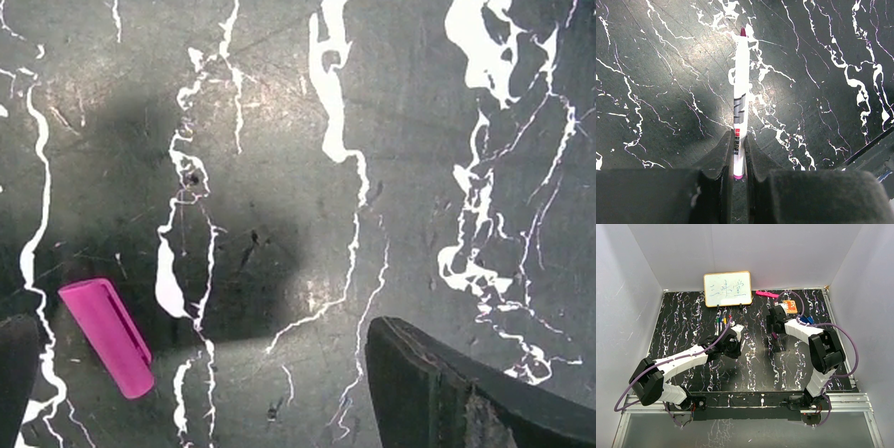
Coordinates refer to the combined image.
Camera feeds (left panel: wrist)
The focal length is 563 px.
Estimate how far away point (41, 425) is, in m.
0.19
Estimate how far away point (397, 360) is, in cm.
12.3
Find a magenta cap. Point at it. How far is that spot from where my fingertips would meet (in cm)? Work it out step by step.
Where the fingertips would meet: at (201, 327), depth ≈ 14.9 cm
Magenta cap: at (105, 336), depth ≈ 17.4 cm
Ahead = object depth − fingertip depth = 17.4 − 14.9 = 2.5 cm
Right of the fingertips ≈ -3.1 cm
Down from the fingertips ≈ 0.6 cm
Distance = √(ahead² + right² + down²) = √(2.5² + (-3.1)² + 0.6²) = 4.0 cm
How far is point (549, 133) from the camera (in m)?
0.19
